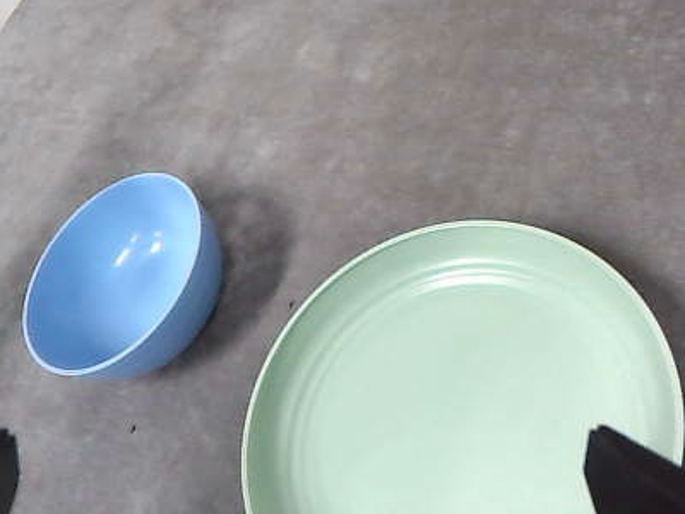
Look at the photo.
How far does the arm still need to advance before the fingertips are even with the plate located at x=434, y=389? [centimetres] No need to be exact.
22 cm.
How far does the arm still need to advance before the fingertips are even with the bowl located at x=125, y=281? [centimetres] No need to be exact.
37 cm.
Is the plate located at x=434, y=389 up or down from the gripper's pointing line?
Down.
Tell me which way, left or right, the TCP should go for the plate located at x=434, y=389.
Right.
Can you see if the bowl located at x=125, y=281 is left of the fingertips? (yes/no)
Yes.
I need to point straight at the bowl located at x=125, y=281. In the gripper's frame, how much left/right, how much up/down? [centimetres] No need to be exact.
12 cm left; 12 cm down.
